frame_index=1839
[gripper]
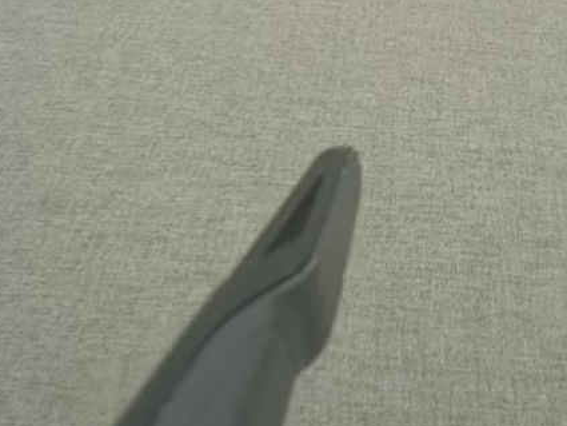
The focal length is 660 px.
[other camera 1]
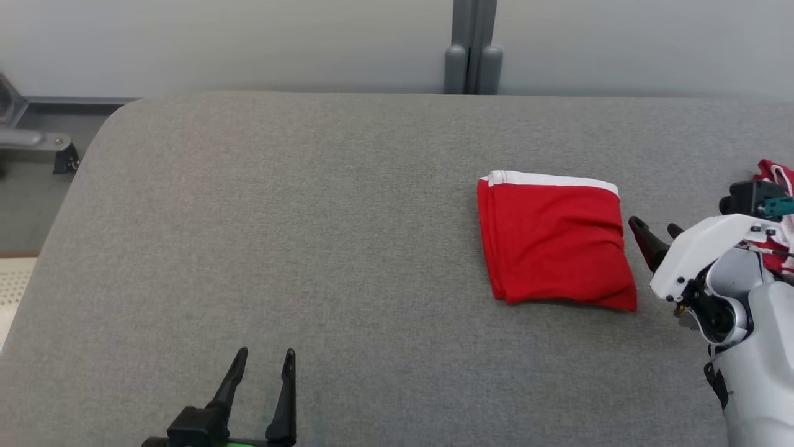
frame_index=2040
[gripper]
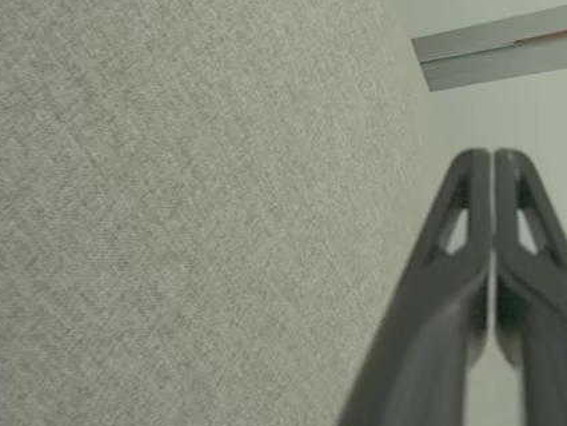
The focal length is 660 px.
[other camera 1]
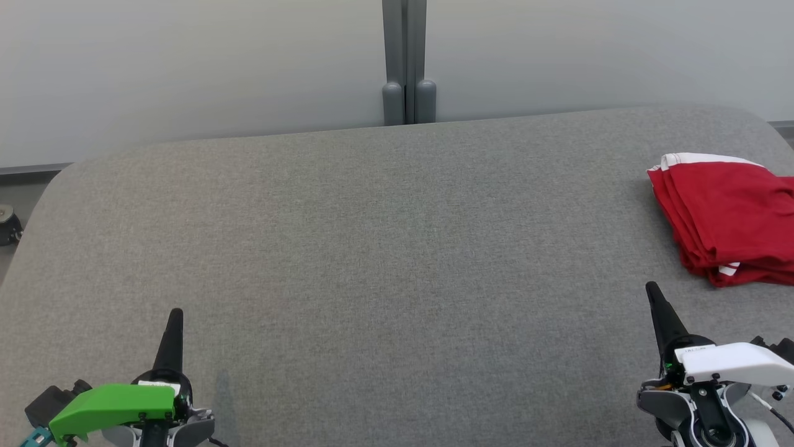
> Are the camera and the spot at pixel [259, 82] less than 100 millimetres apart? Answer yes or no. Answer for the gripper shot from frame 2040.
no
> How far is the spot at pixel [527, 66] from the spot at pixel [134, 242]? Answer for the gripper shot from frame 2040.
A straight line from the spot at pixel [527, 66] to the spot at pixel [134, 242] would be 641 millimetres long.
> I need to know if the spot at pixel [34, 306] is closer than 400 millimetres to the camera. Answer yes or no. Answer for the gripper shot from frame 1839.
yes
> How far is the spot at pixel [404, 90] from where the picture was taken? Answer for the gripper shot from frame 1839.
Relative to the camera, the spot at pixel [404, 90] sits at a depth of 245 millimetres.
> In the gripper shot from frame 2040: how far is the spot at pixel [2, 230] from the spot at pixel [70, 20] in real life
The Euclidean distance from the spot at pixel [70, 20] to the spot at pixel [2, 230] measures 60 millimetres.
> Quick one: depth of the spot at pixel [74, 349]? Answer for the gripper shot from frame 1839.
The distance between the camera and the spot at pixel [74, 349] comes out to 196 millimetres.
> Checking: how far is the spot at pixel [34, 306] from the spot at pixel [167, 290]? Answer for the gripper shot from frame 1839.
The actual distance between the spot at pixel [34, 306] and the spot at pixel [167, 290] is close to 35 millimetres.
